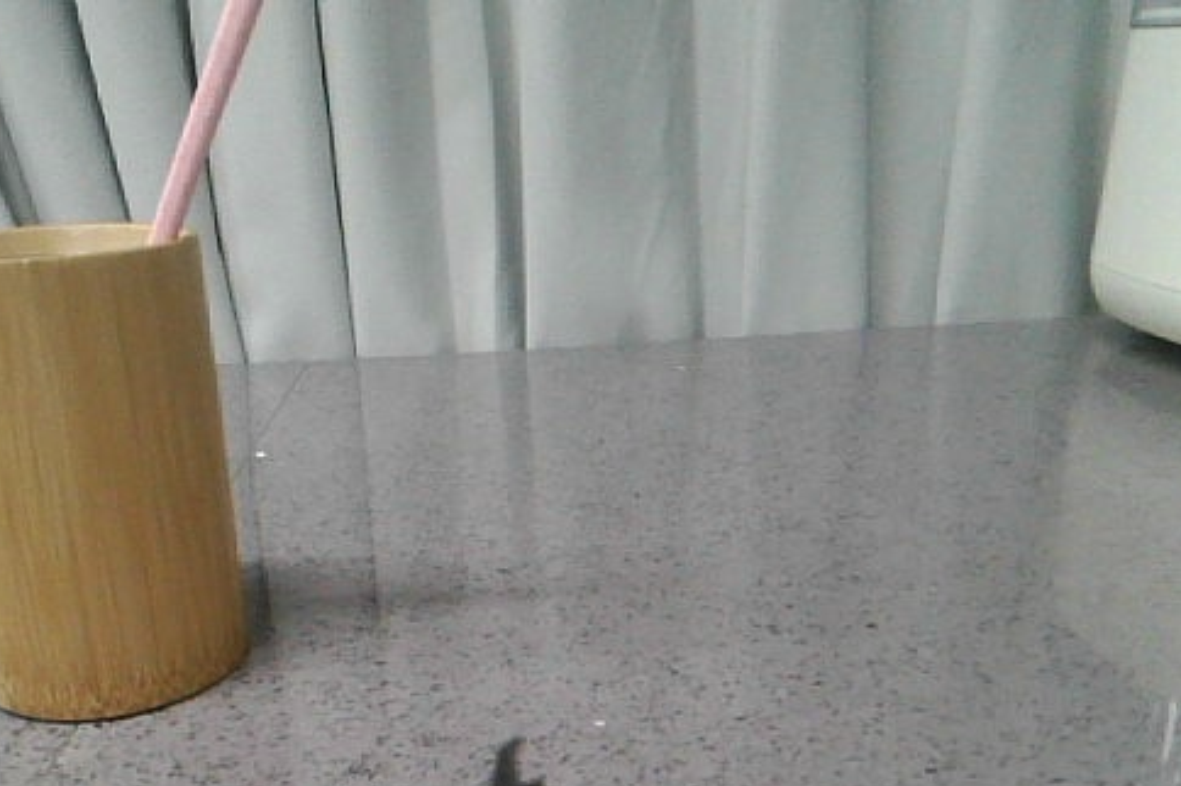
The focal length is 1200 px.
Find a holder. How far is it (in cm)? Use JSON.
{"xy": [79, 469], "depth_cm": 31.9}
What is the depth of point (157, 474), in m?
0.33
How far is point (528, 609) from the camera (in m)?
0.40
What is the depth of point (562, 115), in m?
0.70
